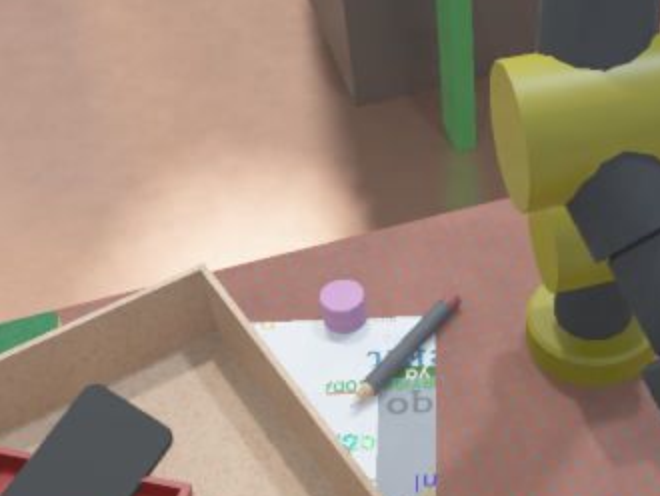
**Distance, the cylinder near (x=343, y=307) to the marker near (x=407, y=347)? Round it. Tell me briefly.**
Straight line: 6 cm.

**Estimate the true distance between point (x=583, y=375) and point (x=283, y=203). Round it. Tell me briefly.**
I get 154 cm.

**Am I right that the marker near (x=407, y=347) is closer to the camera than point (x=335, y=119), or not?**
Yes

